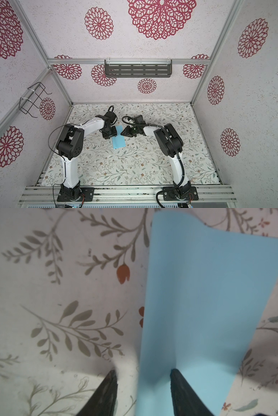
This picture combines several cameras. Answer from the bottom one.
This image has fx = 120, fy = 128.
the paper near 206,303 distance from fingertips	7.0 centimetres
